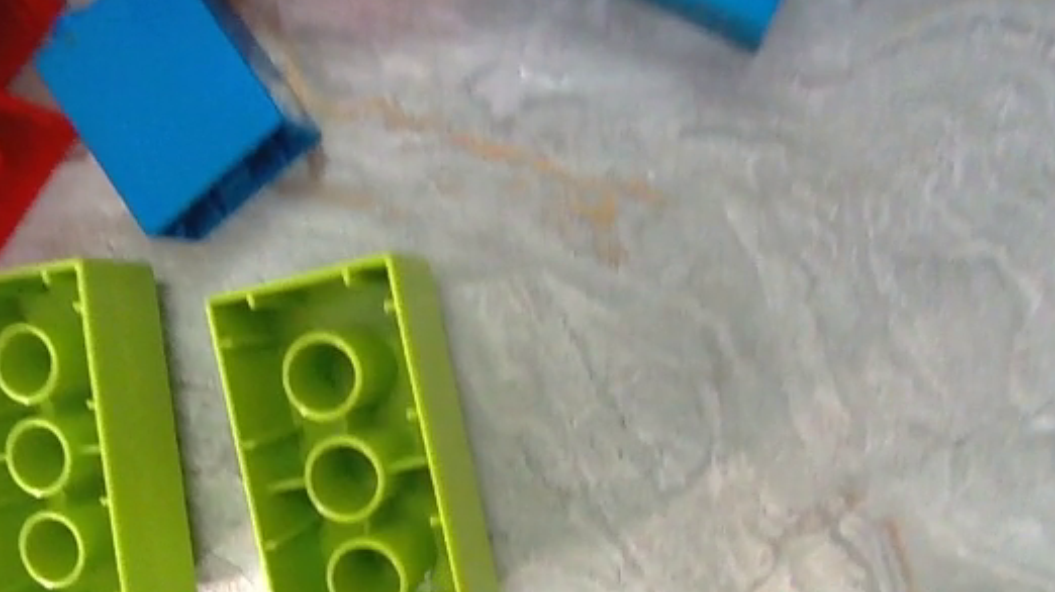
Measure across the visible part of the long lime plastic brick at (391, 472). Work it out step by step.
Actual span ≈ 3.6 cm
Edge pixels: (246, 503), (471, 456)
Span in pixels = sqrt((471 - 246)^2 + (503 - 456)^2) = 230 px
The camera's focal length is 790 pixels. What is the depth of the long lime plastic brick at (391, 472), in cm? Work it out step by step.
Distance from the camera = focal length * actual span / span in pixels = 790 * 3.6 / 230 = 12.4 cm
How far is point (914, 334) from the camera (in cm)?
11.9
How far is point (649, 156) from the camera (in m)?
0.13
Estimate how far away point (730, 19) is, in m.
0.11
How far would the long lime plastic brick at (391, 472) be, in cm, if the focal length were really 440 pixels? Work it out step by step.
Distance from the camera = focal length * actual span / span in pixels = 440 * 3.6 / 230 = 6.9 cm
